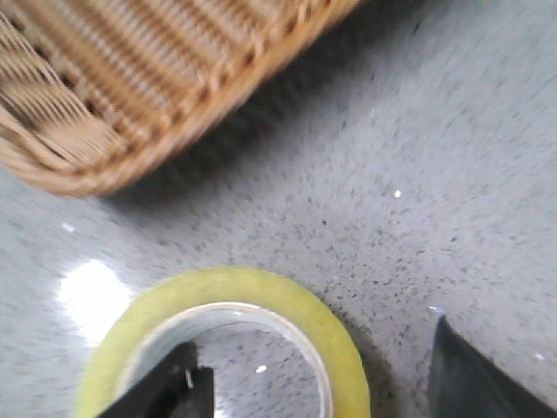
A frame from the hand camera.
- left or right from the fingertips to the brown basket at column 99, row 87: Left
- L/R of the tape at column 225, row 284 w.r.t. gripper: Left
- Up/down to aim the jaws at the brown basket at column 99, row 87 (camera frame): Up
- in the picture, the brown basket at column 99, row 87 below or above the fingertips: Above
